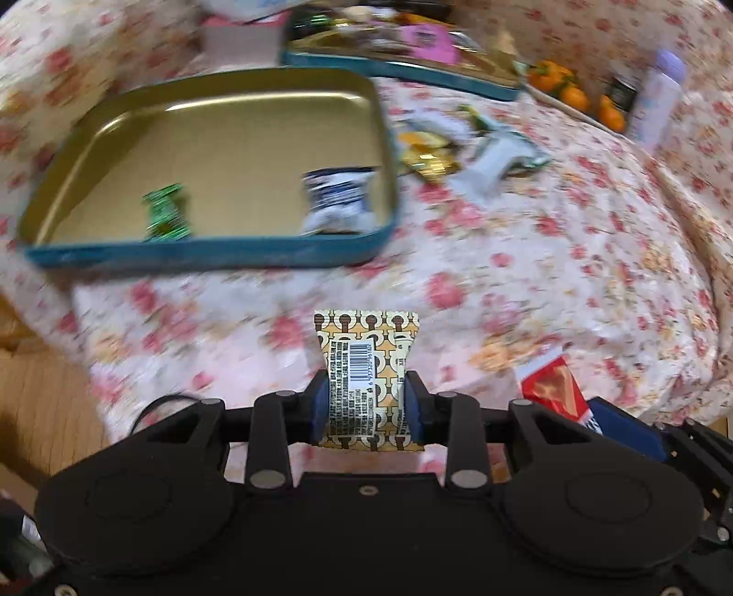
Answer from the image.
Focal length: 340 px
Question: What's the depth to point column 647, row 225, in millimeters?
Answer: 300 millimeters

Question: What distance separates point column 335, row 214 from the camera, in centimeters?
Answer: 21.0 centimeters

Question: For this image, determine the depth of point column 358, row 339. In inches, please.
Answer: 5.7 inches

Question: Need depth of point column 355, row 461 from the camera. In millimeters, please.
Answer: 177 millimeters

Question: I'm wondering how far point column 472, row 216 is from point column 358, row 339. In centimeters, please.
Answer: 15.9 centimeters

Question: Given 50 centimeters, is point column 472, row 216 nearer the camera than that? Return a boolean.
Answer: True

